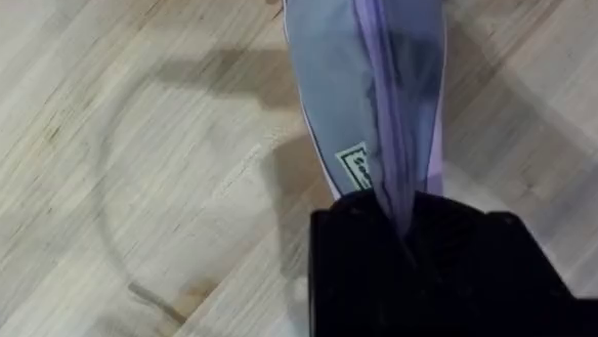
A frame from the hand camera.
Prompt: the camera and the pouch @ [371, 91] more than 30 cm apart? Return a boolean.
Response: False

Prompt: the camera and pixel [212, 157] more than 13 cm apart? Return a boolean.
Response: True

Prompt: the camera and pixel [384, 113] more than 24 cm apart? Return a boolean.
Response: False

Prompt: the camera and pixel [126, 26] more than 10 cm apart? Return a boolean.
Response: True

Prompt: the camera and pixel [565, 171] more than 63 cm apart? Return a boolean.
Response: False

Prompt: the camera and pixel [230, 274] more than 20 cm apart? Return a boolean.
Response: True

